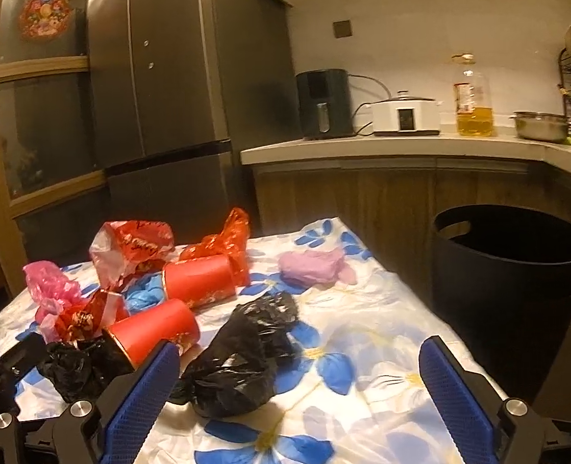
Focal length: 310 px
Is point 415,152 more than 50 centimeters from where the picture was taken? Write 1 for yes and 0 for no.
1
